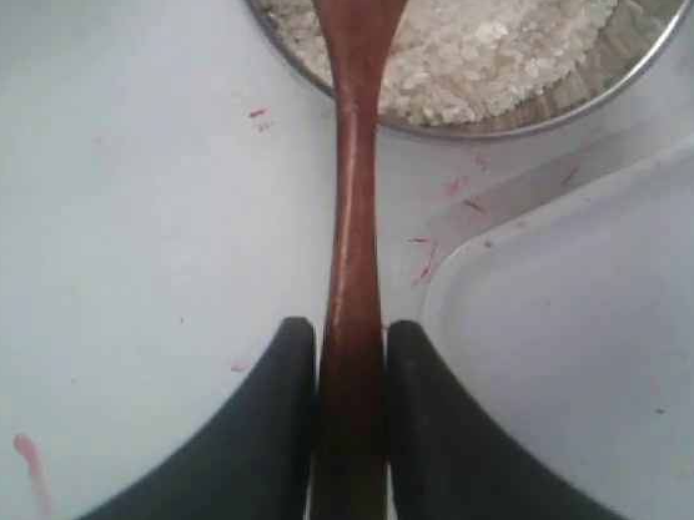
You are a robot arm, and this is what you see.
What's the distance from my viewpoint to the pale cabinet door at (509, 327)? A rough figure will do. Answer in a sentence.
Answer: The camera can't see the pale cabinet door from here.
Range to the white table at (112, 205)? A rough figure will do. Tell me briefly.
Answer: Close to 9 inches.
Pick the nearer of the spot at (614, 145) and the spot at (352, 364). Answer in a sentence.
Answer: It looks like the spot at (352, 364) is nearer.
